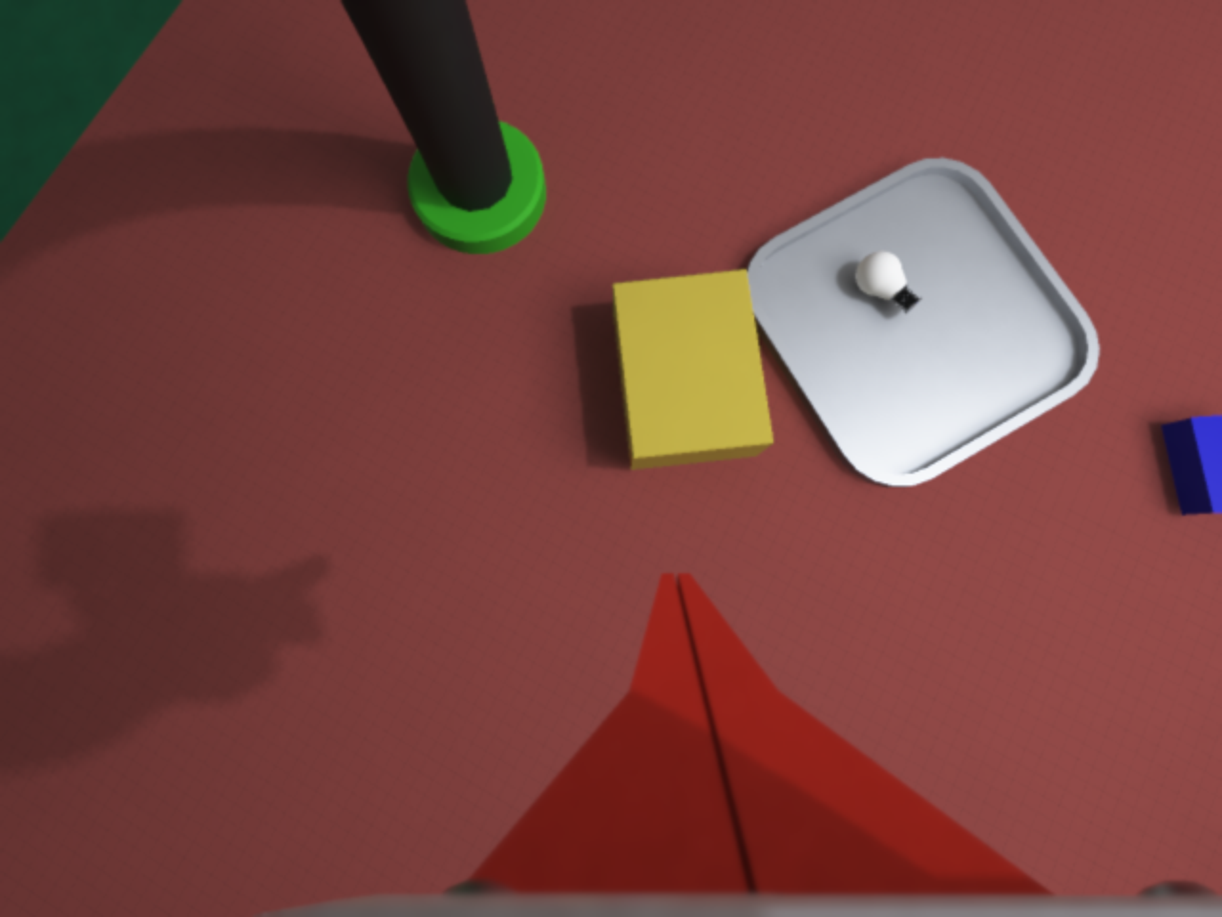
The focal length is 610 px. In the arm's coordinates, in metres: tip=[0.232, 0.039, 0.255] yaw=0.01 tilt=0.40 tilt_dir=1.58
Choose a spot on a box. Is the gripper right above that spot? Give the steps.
Box: pixel (690, 369)
Going straight down, the gripper lands at: (634, 570)
Gap right in the image: about 0.031 m
Gap up in the image: about 0.115 m
Image right, in the arm's axes = (cos(yaw), sin(yaw)) = (cos(0.01), sin(0.01)) = (1.000, 0.010)
Image up, in the arm's axes = (-sin(yaw), cos(yaw)) = (-0.010, 1.000)
Move = gap right * image right + gap up * image up = 0.031 * (1.000, 0.010) + 0.115 * (-0.010, 1.000) = (0.030, 0.115) m
Target = tip + move = (0.232, 0.039) + (0.030, 0.115) = (0.262, 0.154) m
Distance to move = sqrt(0.030^2 + 0.115^2) = 0.119 m
Lined up (within 0.02 m)? 0.119 >= 0.02, so no
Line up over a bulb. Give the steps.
Bulb: pixel (884, 279)
Going straight down, the gripper lands at: (634, 570)
Gap right in the image: about 0.155 m
Gap up in the image: about 0.177 m
Image right, in the arm's axes = (cos(yaw), sin(yaw)) = (cos(0.01), sin(0.01)) = (1.000, 0.010)
Image up, in the arm's axes = (-sin(yaw), cos(yaw)) = (-0.010, 1.000)
Move = gap right * image right + gap up * image up = 0.155 * (1.000, 0.010) + 0.177 * (-0.010, 1.000) = (0.153, 0.179) m
Target = tip + move = (0.232, 0.039) + (0.153, 0.179) = (0.385, 0.218) m
Distance to move = sqrt(0.153^2 + 0.179^2) = 0.235 m
Lined up before moving (within 0.02 m)? 0.235 >= 0.02, so no
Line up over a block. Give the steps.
Block: pixel (1196, 463)
Going straight down, the gripper lands at: (634, 570)
Gap right in the image: about 0.337 m
Gap up in the image: about 0.064 m
Image right, in the arm's axes = (cos(yaw), sin(yaw)) = (cos(0.01), sin(0.01)) = (1.000, 0.010)
Image up, in the arm's axes = (-sin(yaw), cos(yaw)) = (-0.010, 1.000)
Move = gap right * image right + gap up * image up = 0.337 * (1.000, 0.010) + 0.064 * (-0.010, 1.000) = (0.336, 0.067) m
Target = tip + move = (0.232, 0.039) + (0.336, 0.067) = (0.568, 0.106) m
Distance to move = sqrt(0.336^2 + 0.067^2) = 0.343 m
Lined up before moving (within 0.02 m)? 0.343 >= 0.02, so no
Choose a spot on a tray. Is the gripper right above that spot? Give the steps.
Tray: pixel (934, 354)
Going straight down, the gripper lands at: (634, 570)
Gap right in the image: about 0.194 m
Gap up in the image: about 0.137 m
Image right, in the arm's axes = (cos(yaw), sin(yaw)) = (cos(0.01), sin(0.01)) = (1.000, 0.010)
Image up, in the arm's axes = (-sin(yaw), cos(yaw)) = (-0.010, 1.000)
Move = gap right * image right + gap up * image up = 0.194 * (1.000, 0.010) + 0.137 * (-0.010, 1.000) = (0.193, 0.139) m
Target = tip + move = (0.232, 0.039) + (0.193, 0.139) = (0.425, 0.178) m
Distance to move = sqrt(0.193^2 + 0.139^2) = 0.238 m
Lined up (within 0.02 m)? 0.238 >= 0.02, so no
